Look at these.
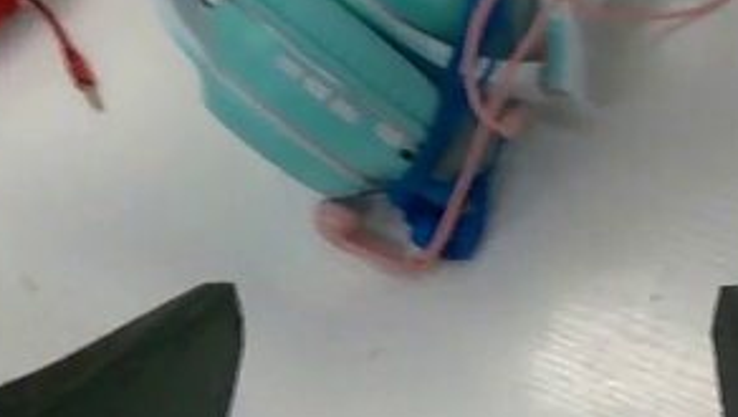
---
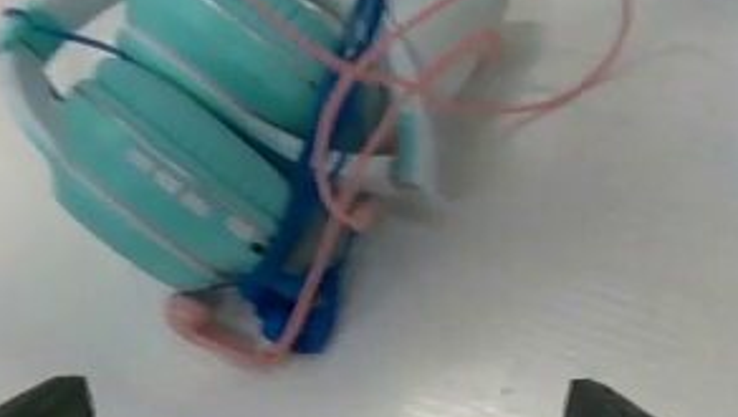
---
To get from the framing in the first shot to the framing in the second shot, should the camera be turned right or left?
right

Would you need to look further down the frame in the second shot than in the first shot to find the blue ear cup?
yes

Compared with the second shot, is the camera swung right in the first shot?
no

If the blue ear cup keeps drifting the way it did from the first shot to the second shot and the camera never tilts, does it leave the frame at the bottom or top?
bottom

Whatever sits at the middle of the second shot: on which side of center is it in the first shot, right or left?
right

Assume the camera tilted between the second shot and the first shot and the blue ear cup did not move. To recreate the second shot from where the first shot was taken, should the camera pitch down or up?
up

